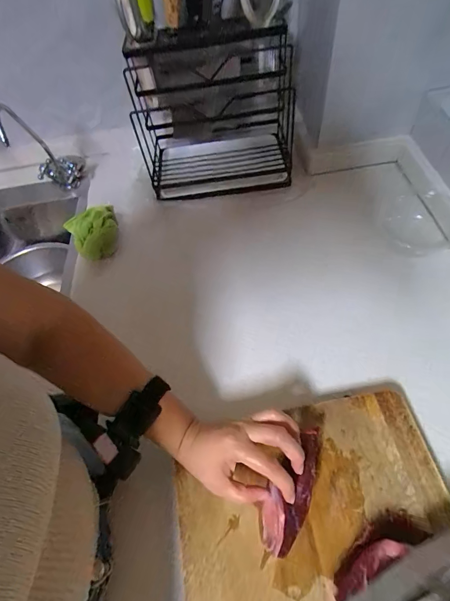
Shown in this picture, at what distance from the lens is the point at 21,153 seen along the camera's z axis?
30.35 inches

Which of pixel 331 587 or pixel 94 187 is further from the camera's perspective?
pixel 94 187

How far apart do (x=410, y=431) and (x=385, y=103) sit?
75.1 centimetres

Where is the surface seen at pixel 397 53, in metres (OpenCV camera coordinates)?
(0.311, -0.445, 0.577)

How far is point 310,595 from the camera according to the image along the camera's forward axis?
32.5 cm

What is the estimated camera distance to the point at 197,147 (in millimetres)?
711

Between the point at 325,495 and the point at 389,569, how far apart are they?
0.078 meters

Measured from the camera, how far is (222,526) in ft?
1.168

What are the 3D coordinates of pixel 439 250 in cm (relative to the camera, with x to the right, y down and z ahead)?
(33.6, -7.9, 51.4)

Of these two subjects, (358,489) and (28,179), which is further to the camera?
(28,179)

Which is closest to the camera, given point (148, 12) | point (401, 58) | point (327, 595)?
point (327, 595)

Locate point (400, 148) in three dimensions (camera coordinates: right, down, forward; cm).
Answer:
(33.8, -29.3, 62.4)

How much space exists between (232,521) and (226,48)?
72.8cm

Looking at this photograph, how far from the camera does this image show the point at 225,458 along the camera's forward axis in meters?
0.327

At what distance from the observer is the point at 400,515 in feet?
1.134

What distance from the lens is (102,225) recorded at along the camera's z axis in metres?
0.604

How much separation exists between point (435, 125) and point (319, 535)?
0.679m

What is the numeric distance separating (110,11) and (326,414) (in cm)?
77.5

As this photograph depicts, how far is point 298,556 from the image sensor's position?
0.340 m

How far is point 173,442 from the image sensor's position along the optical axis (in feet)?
1.162

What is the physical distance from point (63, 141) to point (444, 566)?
99.6cm

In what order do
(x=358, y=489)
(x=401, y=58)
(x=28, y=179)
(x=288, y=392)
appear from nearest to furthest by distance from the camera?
(x=358, y=489)
(x=288, y=392)
(x=401, y=58)
(x=28, y=179)

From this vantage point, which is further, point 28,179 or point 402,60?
point 28,179
